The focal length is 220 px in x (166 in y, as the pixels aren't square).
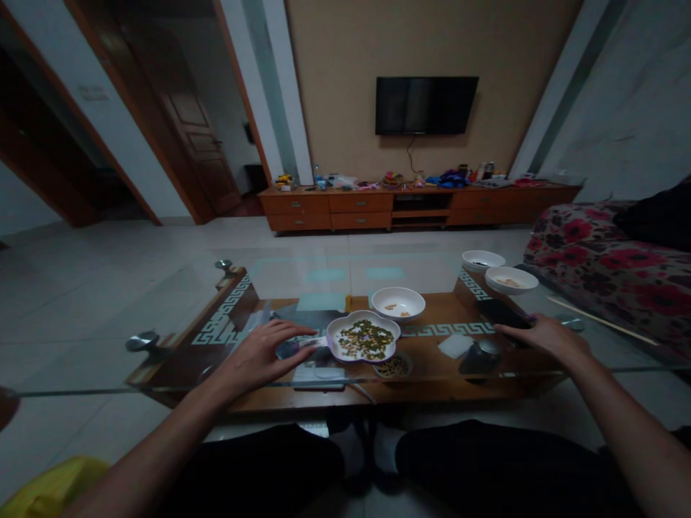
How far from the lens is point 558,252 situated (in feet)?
3.436

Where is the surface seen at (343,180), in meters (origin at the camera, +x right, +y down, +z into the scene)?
(-0.008, -0.869, 1.871)

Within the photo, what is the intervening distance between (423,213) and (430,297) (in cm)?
112.4

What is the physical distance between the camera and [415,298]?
1.679 ft

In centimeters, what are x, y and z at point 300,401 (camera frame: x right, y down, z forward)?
(-12.3, 53.3, 63.6)

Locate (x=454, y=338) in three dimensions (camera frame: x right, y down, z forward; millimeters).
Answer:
(407, 391, 802)

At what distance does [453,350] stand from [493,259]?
0.434 metres

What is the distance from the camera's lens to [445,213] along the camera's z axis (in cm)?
188.7

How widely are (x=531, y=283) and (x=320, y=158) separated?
198.0 centimetres

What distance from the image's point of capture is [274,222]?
1.932 meters

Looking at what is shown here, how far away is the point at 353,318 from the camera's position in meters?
0.495

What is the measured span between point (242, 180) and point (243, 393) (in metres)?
3.938

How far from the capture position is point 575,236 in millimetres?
963

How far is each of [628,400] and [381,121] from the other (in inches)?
223.86

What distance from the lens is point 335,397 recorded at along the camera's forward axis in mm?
639

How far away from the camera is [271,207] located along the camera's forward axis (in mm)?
1811

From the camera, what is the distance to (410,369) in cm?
68.1

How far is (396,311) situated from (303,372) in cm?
43.0
